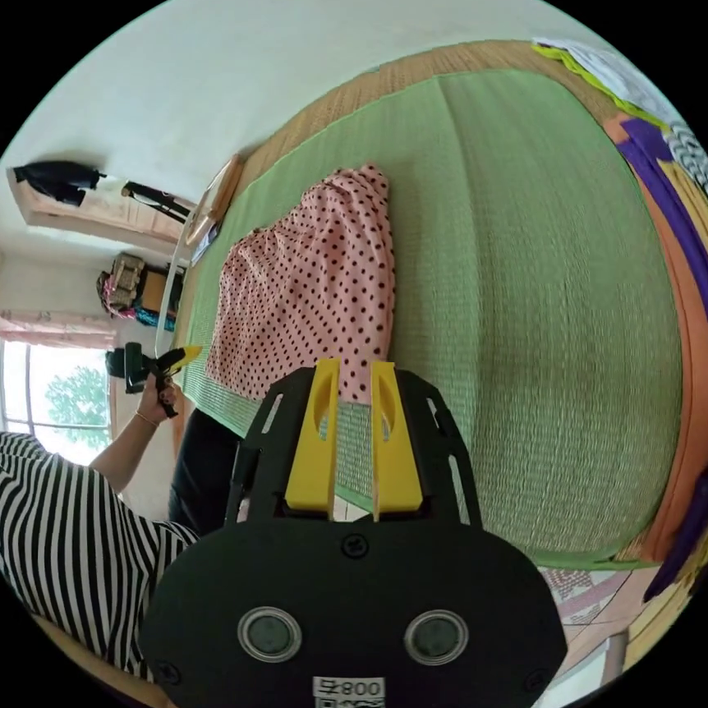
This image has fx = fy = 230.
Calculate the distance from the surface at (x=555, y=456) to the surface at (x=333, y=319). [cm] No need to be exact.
Close to 27 centimetres.
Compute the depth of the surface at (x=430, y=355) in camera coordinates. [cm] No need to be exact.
That's 22 centimetres.
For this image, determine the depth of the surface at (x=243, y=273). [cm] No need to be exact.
50 centimetres, roughly.
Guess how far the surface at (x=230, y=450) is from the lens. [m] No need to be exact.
About 0.46 metres.
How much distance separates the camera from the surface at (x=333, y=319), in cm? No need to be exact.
About 28 centimetres.
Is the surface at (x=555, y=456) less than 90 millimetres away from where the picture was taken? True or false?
False
